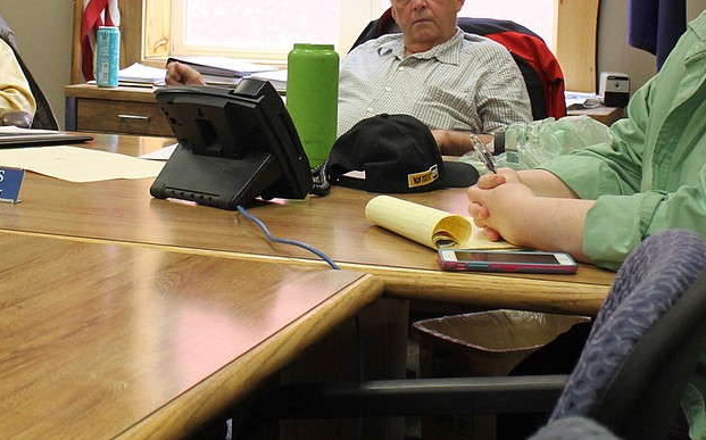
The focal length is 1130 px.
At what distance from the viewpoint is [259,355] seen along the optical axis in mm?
955

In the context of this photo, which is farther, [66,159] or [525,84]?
[525,84]

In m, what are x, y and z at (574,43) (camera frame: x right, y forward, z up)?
(0.76, 3.87, 0.61)

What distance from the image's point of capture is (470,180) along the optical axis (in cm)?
196

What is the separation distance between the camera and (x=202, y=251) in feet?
4.49

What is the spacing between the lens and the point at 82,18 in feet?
14.5

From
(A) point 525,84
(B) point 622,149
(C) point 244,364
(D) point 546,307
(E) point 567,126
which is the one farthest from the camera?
(A) point 525,84

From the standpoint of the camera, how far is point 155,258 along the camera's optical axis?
1315 mm

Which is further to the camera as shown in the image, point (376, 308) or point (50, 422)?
point (376, 308)

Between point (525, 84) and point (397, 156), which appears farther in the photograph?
point (525, 84)

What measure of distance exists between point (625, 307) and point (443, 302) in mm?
650

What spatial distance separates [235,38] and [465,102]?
1749 mm

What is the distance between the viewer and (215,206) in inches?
66.3

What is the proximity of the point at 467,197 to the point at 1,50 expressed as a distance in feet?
7.79

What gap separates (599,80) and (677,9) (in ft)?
1.92

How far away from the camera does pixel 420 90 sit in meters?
3.09

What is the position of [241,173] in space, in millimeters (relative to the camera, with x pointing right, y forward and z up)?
(-164, 1694, 69)

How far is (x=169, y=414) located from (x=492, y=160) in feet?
4.76

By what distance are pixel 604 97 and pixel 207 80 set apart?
134cm

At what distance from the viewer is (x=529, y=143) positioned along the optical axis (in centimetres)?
211

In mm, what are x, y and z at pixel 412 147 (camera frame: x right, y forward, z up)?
(97, 1849, 119)

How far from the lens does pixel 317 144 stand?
1913mm

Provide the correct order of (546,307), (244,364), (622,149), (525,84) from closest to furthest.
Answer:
(244,364) → (546,307) → (622,149) → (525,84)
